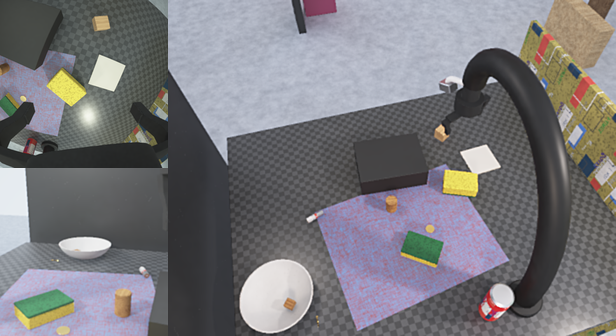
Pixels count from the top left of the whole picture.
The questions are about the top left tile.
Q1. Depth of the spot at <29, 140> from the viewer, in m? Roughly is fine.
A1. Around 0.38 meters.

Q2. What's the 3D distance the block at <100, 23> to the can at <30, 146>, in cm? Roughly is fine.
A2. 55 centimeters or so.

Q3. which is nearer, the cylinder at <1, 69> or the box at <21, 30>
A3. It looks like the box is nearer.

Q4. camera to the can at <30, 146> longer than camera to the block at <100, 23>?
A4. Yes.

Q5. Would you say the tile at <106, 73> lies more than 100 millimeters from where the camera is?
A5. Yes.

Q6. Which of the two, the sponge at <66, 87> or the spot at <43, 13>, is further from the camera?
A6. Looks like the sponge at <66, 87>.

